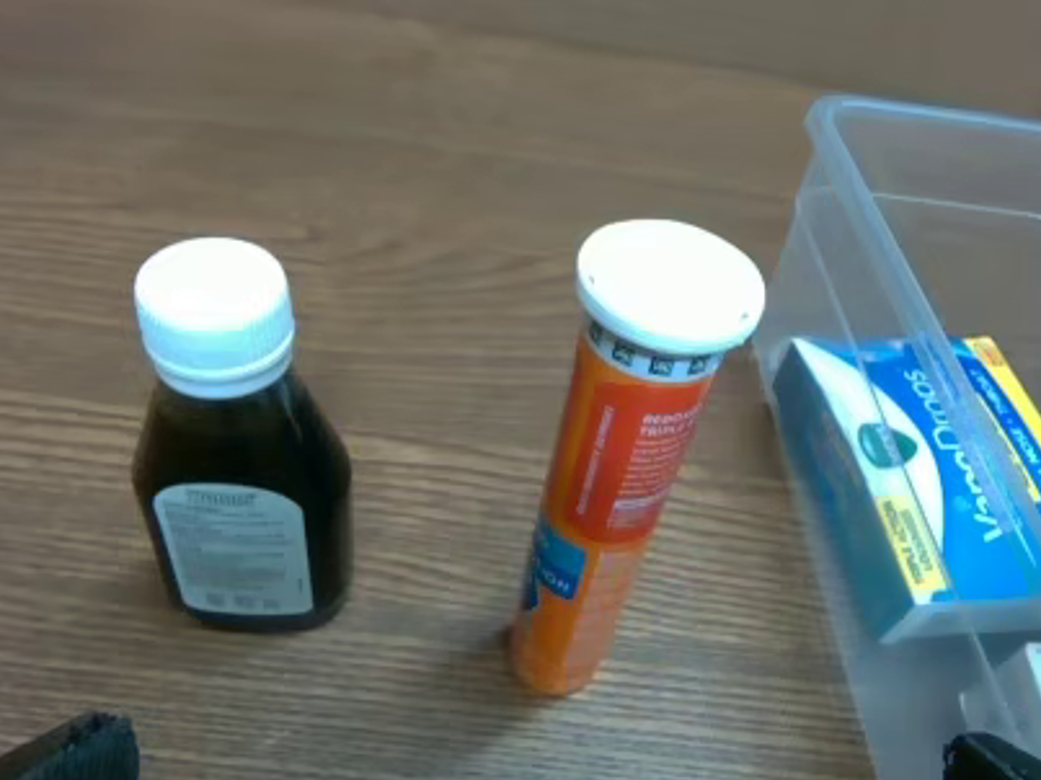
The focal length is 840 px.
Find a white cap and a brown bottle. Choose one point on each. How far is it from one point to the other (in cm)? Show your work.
White cap: pixel (213, 295), depth ≈ 16.5 cm
Brown bottle: pixel (241, 461), depth ≈ 18.6 cm
Gap in the image plane ≈ 3.2 cm
Depth gap = 18.6 - 16.5 = 2.1 cm
Distance = √(gap in the image plane² + depth gap²) = √(3.2² + 2.1²) = 3.8 cm
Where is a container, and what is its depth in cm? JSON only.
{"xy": [993, 228], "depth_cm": 34.2}
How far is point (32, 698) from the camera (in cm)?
21.6
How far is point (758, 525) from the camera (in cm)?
29.1
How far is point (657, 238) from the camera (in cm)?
15.3
